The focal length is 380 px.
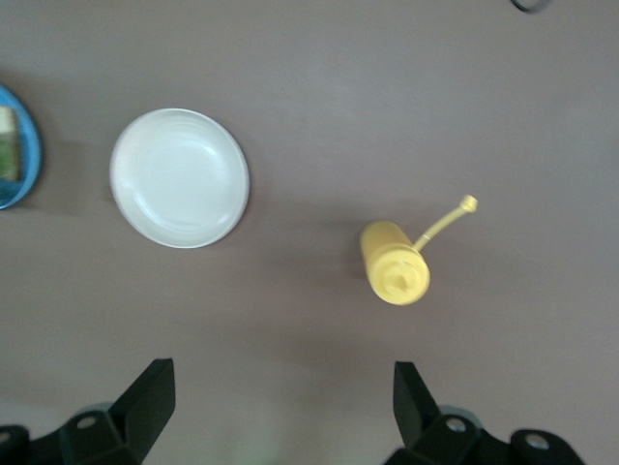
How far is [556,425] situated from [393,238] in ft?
1.507

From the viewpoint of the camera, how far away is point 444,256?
0.557 metres

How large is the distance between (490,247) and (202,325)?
1.526ft

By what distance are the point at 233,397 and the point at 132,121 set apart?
1.548 feet

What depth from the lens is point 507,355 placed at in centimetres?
58.5

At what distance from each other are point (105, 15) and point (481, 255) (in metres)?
0.634

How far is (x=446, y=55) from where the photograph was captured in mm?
496

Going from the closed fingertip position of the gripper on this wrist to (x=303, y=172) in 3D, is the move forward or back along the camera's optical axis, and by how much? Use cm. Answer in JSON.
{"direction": "forward", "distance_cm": 37.9}

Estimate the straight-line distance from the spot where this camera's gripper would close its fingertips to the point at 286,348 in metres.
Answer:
0.463

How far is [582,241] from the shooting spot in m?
0.538

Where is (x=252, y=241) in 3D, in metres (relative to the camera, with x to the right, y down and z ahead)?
(-0.090, 0.012, 0.572)

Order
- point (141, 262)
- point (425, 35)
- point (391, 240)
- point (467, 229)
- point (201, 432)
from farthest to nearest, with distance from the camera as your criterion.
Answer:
point (201, 432)
point (141, 262)
point (467, 229)
point (425, 35)
point (391, 240)

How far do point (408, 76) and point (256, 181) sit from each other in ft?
0.842

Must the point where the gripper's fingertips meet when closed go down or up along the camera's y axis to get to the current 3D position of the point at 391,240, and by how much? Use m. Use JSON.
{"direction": "up", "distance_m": 0.052}

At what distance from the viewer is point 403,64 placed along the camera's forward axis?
50.2 centimetres

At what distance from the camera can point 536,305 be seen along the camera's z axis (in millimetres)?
564

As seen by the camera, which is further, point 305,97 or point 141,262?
point 141,262

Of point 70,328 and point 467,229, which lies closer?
point 467,229

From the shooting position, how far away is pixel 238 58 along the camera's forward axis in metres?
0.516

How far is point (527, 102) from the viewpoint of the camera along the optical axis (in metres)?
0.502

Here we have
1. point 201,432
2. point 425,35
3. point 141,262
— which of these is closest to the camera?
point 425,35

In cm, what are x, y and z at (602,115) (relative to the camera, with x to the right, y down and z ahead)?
(39.1, -15.9, 49.9)

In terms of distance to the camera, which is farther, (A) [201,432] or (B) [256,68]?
(A) [201,432]

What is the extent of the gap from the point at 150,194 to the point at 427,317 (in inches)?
18.23

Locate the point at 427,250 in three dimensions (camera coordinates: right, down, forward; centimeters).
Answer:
(17.3, 2.4, 55.6)

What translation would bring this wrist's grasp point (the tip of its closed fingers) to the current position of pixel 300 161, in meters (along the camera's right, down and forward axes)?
(-0.006, -0.164, 0.376)

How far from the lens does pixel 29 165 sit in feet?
1.808
